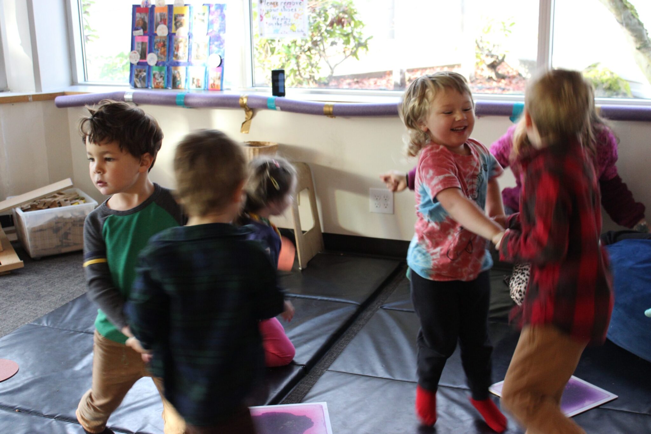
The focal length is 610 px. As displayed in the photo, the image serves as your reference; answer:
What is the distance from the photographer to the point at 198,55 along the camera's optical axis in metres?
3.57

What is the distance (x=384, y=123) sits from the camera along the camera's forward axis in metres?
2.99

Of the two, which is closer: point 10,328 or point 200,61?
point 10,328

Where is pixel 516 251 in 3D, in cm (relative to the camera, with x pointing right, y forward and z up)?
(38, 122, -7)

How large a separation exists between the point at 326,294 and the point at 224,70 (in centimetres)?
158

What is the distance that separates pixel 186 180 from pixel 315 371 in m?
1.21

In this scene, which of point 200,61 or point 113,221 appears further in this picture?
point 200,61

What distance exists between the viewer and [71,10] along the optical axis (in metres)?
3.95

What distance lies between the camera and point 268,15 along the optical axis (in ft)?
11.1

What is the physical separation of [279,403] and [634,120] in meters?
1.87

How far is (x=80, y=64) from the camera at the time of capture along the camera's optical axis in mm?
4027

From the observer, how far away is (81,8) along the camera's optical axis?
4.00 m

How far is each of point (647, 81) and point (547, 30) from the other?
0.50m

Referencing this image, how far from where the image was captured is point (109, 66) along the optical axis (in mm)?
3998

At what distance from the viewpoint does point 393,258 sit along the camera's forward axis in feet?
10.4

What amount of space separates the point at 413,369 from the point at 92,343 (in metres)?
1.20

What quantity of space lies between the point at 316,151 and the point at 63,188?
148 cm

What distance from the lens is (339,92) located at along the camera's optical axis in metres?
3.32

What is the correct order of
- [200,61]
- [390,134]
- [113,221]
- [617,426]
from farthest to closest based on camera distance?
[200,61]
[390,134]
[617,426]
[113,221]

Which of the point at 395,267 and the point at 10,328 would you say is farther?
the point at 395,267

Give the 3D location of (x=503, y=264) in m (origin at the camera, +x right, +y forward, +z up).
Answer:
(0.86, 2.93, -0.23)

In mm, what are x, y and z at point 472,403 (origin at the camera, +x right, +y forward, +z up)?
(419, 1725, -530)

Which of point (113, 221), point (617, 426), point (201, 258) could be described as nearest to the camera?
point (201, 258)
